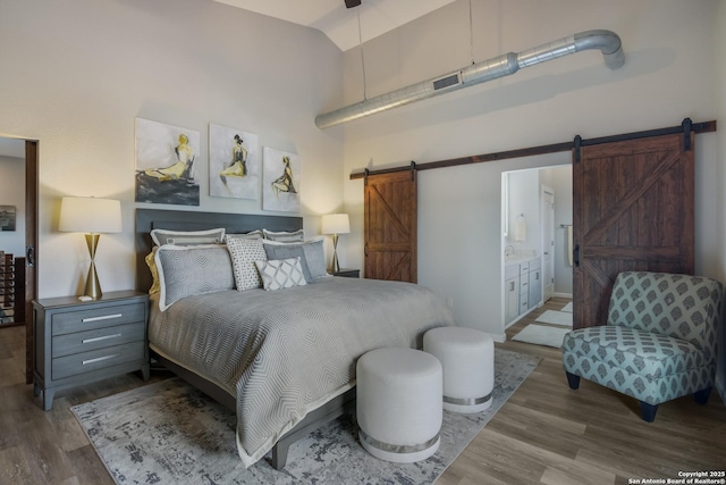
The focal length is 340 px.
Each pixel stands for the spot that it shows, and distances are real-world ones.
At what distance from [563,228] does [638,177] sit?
4072 millimetres

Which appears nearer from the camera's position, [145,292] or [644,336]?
[644,336]

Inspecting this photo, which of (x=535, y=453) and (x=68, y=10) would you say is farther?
(x=68, y=10)

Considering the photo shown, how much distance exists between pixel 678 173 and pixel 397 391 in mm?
3178

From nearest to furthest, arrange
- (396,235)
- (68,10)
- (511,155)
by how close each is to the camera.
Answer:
(68,10) < (511,155) < (396,235)

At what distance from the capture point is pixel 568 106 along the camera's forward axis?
3.61 metres

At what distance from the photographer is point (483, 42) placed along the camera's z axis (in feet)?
13.6

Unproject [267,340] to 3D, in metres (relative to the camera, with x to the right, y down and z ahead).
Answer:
(-0.52, 0.53, 1.86)

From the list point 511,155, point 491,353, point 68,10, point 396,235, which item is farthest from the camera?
point 396,235

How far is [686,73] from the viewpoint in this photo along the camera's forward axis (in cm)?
302

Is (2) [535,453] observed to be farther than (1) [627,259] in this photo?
No

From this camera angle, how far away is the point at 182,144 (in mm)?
3689

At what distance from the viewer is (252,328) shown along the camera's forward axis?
2.01m

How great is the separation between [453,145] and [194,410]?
3953 mm

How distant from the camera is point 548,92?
3723 mm

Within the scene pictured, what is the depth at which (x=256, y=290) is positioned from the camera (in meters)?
3.07

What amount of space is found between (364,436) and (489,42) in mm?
4360

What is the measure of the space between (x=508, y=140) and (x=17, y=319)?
6626 mm

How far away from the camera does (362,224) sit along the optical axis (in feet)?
17.8

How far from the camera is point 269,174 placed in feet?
14.8

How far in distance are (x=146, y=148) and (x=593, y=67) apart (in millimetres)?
4571

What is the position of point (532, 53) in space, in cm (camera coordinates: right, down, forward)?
(158, -176, 320)

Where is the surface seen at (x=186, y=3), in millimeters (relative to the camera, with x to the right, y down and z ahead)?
(-1908, -2577, 3701)
